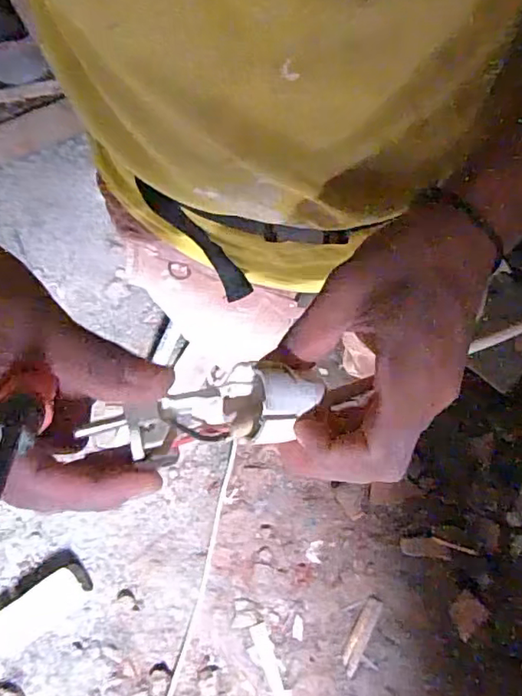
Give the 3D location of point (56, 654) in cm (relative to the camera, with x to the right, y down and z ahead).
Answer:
(-38.1, 57.7, 106.7)

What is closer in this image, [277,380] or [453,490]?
[277,380]

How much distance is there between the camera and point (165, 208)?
416 mm

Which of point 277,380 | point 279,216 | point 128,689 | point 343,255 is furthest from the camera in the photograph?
point 128,689

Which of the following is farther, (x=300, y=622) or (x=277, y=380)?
(x=300, y=622)

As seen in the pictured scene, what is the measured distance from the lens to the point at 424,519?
1.073m

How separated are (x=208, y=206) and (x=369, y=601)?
0.927 metres

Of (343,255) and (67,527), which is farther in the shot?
(67,527)

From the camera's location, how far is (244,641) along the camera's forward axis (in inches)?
41.25

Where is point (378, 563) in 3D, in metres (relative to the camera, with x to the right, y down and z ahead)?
(0.229, 0.420, 1.060)

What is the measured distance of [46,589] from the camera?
1.105m

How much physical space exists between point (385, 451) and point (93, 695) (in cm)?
108.6

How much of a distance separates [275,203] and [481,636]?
974mm

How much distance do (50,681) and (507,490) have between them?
0.934 metres

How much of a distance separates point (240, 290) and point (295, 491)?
787mm

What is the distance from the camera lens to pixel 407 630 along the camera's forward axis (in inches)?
40.07

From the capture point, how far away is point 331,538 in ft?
3.518

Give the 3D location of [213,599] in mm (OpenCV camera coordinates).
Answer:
(-89, 485, 1076)

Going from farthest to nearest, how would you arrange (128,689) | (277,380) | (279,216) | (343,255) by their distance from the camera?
(128,689) → (343,255) → (279,216) → (277,380)

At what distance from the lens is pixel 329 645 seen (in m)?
1.030

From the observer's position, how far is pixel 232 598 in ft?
3.524

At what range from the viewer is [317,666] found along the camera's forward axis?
1.020 metres

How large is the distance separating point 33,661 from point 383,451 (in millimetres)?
1121
